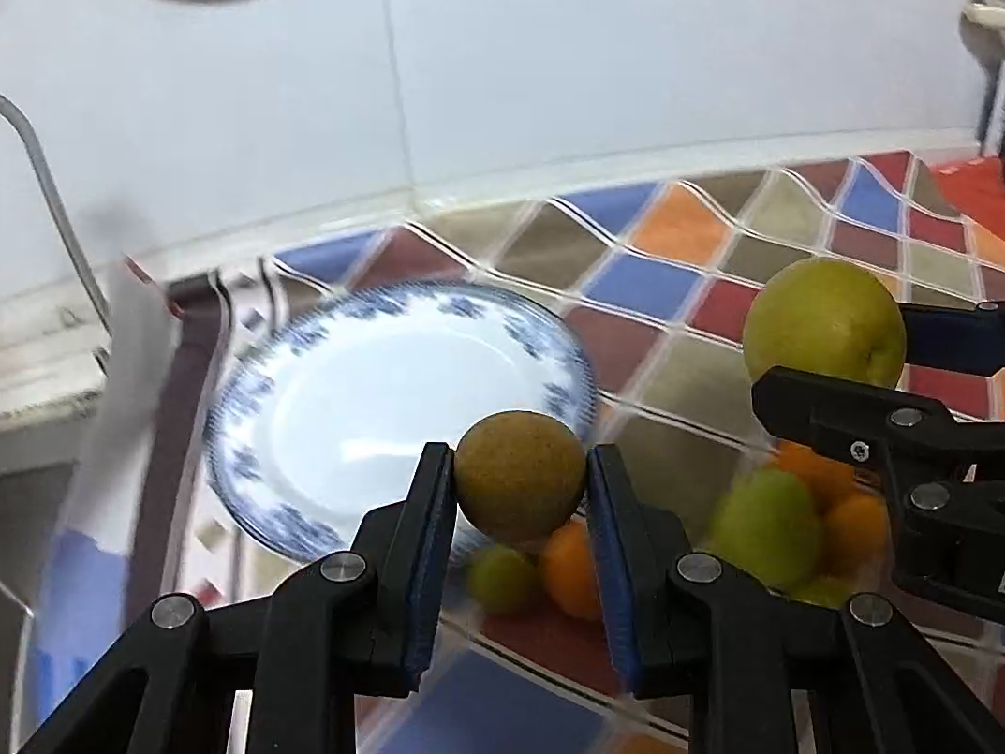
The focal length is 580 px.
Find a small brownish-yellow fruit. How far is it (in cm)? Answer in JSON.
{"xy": [518, 465], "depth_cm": 10.6}
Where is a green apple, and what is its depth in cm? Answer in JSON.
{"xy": [825, 317], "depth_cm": 13.6}
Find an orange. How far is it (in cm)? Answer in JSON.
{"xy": [856, 529], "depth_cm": 20.5}
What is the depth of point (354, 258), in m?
0.40
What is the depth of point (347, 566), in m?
0.08
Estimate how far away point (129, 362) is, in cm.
30.2
